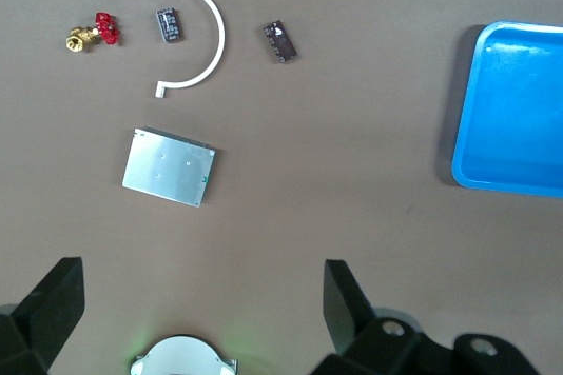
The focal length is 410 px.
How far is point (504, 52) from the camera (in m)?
0.645
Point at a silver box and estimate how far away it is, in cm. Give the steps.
Pixel: (168, 164)
Endpoints: (130, 155), (207, 177)
Size in the image = sqrt((207 - 130)^2 + (177 - 155)^2) = 80 px
Actual size: about 12.8 cm
Depth = focal length * actual size / size in the image = 410 * 12.8 / 80 = 65.6 cm
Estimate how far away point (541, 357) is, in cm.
73.1
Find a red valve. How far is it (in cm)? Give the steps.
Pixel: (107, 27)
Endpoints: (101, 11), (113, 44)
Size in the image = sqrt((113 - 101)^2 + (44 - 11)^2) = 35 px
Actual size: about 5.1 cm
Depth = focal length * actual size / size in the image = 410 * 5.1 / 35 = 59.7 cm
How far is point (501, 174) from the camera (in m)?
0.676
